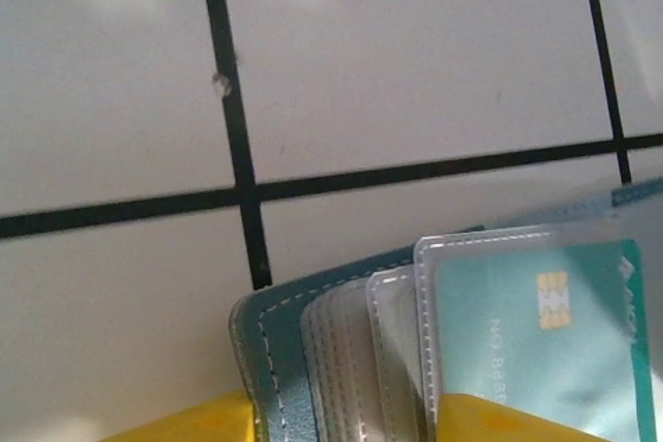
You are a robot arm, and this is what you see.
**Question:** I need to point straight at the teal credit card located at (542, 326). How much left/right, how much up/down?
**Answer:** right by 3.6 centimetres; up by 0.7 centimetres

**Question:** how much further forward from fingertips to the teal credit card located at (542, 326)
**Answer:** 1.6 centimetres

